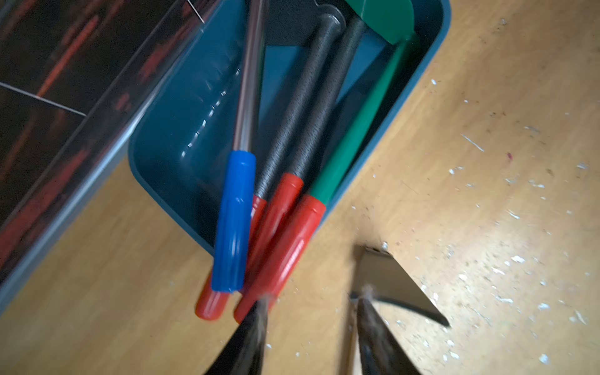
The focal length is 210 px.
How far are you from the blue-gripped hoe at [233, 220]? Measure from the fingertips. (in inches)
4.0 in

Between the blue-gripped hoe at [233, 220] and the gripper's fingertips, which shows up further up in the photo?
the blue-gripped hoe at [233, 220]

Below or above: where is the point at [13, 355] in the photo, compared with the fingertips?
below

